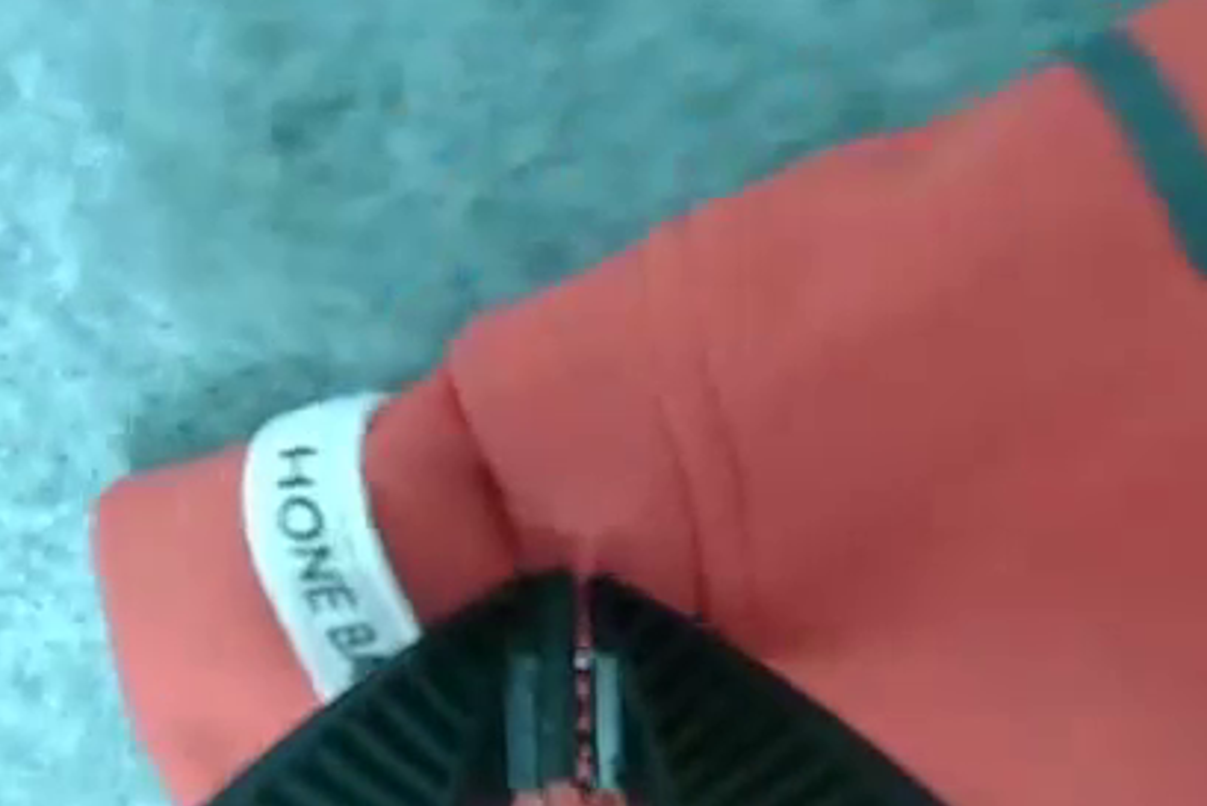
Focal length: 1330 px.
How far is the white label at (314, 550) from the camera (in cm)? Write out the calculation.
Actual size ≈ 1.1 cm
Edges: (252, 560), (377, 541)
Apparent size = √((377 − 252)² + (560 − 541)²) = 126 px
Depth = focal length × actual size / apparent size = 1330 × 1.1 / 126 = 11.6 cm
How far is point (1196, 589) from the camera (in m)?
0.111
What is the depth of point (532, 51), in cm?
10.6
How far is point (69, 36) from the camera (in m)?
0.106
